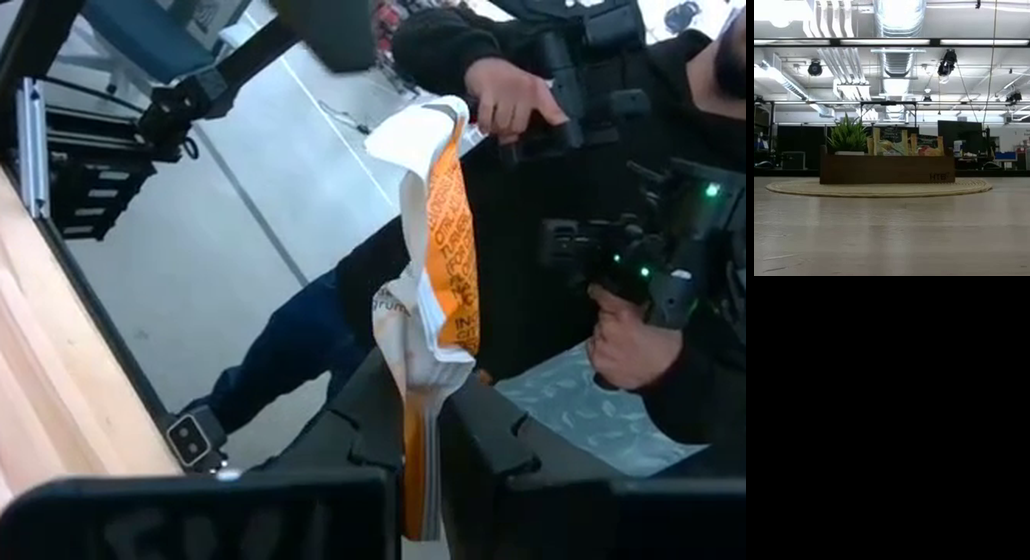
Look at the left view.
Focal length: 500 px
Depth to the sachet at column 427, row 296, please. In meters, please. Roughly 0.080 m.
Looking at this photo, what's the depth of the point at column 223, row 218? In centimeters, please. The point at column 223, row 218 sits about 234.1 cm away.
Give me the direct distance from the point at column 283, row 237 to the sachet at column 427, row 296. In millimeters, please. About 2591 mm apart.
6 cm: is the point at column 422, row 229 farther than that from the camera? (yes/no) yes
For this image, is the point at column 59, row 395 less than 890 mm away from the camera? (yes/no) yes
